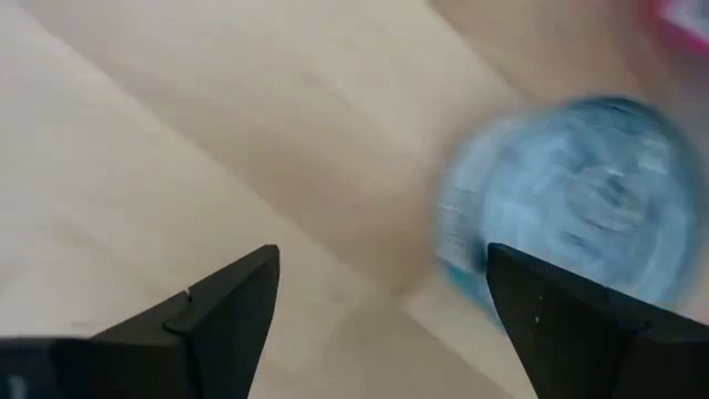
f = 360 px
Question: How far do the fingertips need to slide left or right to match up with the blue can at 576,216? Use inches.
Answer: right 2.9 inches

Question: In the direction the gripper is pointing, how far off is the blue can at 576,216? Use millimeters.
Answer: around 28 millimeters

